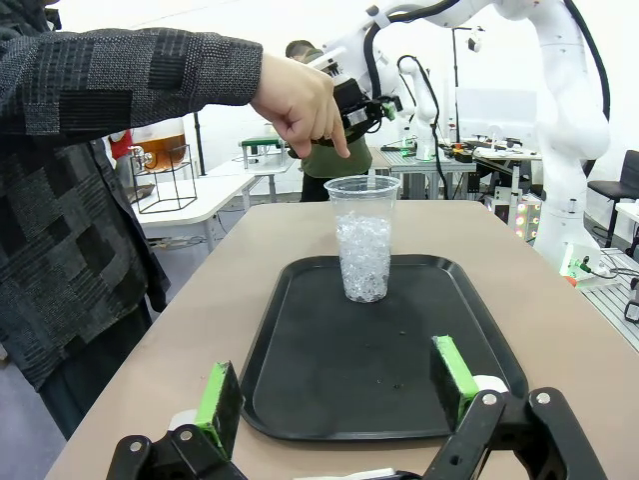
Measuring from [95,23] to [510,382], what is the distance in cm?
468.0

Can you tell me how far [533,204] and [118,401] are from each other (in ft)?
9.222

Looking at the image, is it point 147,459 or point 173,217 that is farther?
point 173,217

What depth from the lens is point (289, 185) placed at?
3829mm

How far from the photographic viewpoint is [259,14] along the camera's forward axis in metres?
2.948

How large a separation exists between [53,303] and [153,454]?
39.4 cm

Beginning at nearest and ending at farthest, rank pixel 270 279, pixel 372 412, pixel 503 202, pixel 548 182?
pixel 372 412 < pixel 270 279 < pixel 548 182 < pixel 503 202

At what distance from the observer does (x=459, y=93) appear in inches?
90.06

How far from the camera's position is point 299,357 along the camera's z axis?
36.5 cm

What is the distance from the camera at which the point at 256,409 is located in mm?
297

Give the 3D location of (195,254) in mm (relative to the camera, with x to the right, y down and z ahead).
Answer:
(-1036, 73, 2881)

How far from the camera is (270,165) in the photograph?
97.93 inches

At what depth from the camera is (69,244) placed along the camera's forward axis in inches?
15.35

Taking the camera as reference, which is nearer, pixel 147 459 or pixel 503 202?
pixel 147 459

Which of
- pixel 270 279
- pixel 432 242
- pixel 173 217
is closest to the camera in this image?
pixel 270 279

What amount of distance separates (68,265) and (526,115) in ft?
8.063

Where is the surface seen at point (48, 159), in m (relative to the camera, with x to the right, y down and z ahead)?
(-0.343, -0.109, 0.357)

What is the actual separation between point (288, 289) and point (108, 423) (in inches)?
11.68

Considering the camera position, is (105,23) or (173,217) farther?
(105,23)

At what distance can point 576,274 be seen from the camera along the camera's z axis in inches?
26.88

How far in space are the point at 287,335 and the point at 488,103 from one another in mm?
2367

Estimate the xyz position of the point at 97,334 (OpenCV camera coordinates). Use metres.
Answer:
(-0.304, 0.121, 0.419)

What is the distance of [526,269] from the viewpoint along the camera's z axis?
0.509 m
